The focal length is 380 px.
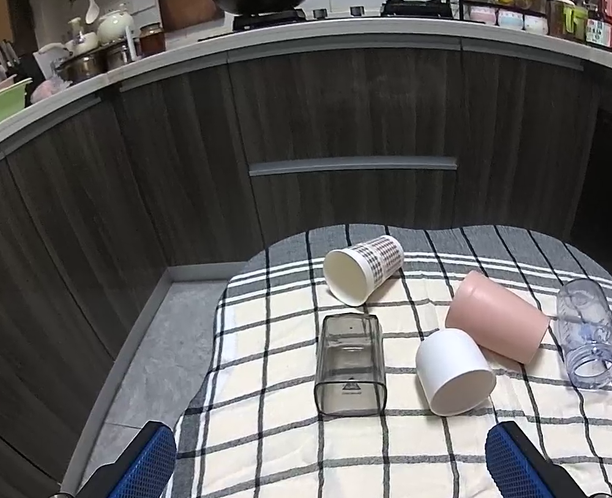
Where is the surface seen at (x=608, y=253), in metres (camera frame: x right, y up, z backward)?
(0.804, 0.030, -0.773)

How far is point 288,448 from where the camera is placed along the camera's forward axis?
316 mm

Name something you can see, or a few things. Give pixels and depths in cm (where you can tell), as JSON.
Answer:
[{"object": "white counter", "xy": [335, 33], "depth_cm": 82.1}, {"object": "pink cup", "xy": [496, 315], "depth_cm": 35.1}, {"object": "patterned paper cup", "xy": [361, 267], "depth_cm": 43.4}, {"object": "white cup", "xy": [453, 372], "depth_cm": 29.4}, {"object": "clear plastic cup", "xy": [586, 332]}, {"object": "smoky square cup", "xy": [350, 364], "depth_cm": 39.1}]

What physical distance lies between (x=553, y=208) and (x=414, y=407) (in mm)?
983

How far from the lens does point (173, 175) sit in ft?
3.68

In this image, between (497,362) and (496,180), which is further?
(496,180)

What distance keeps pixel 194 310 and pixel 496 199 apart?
1.05 metres

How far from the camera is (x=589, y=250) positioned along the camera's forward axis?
87.9 centimetres

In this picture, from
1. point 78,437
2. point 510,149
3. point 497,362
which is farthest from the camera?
point 510,149

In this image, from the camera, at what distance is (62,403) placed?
2.392ft

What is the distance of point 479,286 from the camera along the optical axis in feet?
1.21

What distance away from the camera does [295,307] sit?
482 mm

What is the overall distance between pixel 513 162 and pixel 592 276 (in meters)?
0.59

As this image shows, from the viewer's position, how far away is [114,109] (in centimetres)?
99.8

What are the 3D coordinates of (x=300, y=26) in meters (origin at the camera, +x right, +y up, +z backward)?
(-0.022, 0.556, -0.818)

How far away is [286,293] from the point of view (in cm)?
50.8

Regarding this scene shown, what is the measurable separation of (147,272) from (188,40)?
0.97 metres

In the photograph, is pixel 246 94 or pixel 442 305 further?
pixel 246 94
